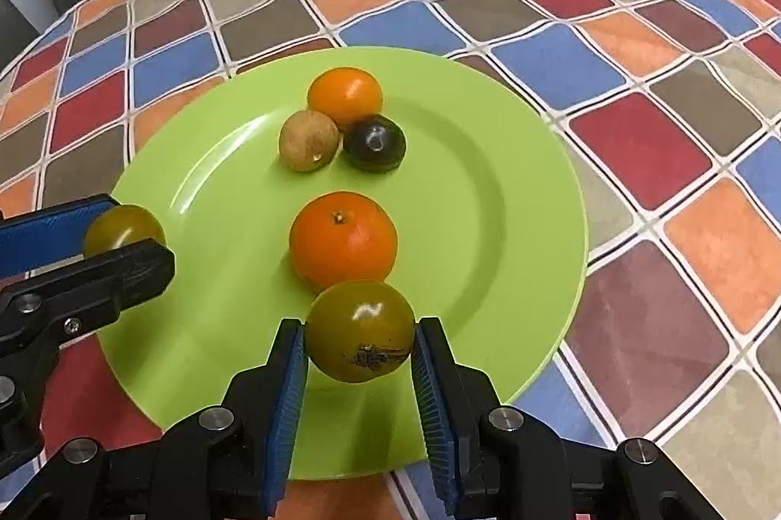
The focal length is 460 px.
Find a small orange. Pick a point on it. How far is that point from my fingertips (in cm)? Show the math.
Where the fingertips would meet: pixel (363, 335), depth ≈ 12.9 cm
Small orange: pixel (345, 95), depth ≈ 21.6 cm
Forward = object depth - fingertip depth = 21.6 - 12.9 = 8.7 cm
Right of the fingertips ≈ -0.8 cm
Down from the fingertips ≈ -9.0 cm
Straight-line distance = √(forward² + right² + down²) = √(8.7² + (-0.8)² + (-9.0)²) = 12.5 cm
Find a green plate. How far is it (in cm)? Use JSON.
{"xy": [483, 200], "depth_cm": 19.5}
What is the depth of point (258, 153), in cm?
23.2
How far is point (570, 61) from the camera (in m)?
0.259
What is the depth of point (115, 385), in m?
0.170
